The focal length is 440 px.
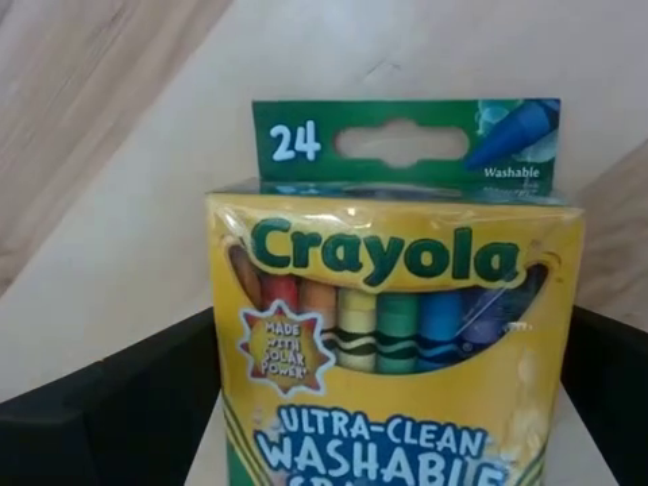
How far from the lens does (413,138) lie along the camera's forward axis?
96 millimetres

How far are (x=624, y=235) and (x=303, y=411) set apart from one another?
0.245ft

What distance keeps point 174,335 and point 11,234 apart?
71 millimetres

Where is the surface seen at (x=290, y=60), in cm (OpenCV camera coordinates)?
(-0.7, -3.9, 9.3)

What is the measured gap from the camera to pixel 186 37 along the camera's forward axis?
97mm

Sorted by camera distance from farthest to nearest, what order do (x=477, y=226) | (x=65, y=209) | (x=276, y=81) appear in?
(x=65, y=209) → (x=276, y=81) → (x=477, y=226)

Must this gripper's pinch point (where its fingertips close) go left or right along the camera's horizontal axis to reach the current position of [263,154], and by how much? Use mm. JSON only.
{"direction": "left", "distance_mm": 30}

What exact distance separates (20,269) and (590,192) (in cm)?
14.7

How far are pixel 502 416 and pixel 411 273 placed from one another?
33mm

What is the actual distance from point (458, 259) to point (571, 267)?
0.020 meters

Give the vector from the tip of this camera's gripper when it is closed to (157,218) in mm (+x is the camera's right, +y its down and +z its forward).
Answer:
(-58, -26, 3)

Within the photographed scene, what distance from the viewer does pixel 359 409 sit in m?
0.086

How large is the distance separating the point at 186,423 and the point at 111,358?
0.065ft

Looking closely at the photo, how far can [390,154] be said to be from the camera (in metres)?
0.098

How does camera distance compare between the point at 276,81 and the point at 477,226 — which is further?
the point at 276,81

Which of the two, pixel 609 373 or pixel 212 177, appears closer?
pixel 609 373

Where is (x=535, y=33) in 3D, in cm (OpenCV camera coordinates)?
(4.0, -4.0, 8.0)

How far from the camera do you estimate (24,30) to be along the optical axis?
0.106 meters

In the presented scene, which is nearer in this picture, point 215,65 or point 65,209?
point 215,65

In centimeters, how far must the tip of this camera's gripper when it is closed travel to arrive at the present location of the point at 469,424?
3.3

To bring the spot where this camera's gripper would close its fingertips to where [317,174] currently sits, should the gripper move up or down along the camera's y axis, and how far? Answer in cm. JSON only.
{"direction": "up", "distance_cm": 3.6}

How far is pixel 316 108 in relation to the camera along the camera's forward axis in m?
0.098

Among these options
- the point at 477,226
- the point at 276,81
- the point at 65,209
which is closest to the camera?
the point at 477,226

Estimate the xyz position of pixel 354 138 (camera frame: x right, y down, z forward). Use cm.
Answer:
(0.7, -2.4, 9.9)

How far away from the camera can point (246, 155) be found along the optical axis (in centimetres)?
10.2

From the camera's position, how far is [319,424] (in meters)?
0.088

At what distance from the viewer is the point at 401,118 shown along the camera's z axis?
9.6 cm
